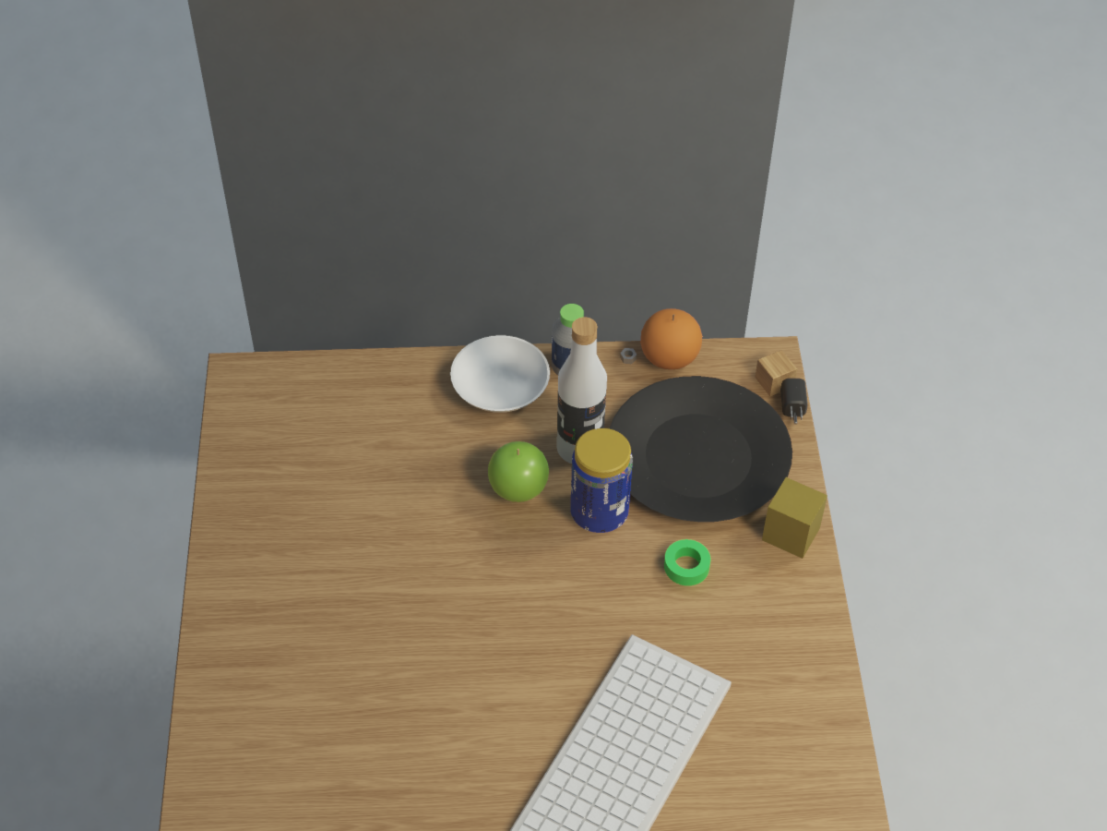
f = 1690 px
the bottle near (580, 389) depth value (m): 2.06
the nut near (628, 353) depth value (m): 2.29
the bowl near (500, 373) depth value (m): 2.26
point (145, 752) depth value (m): 2.71
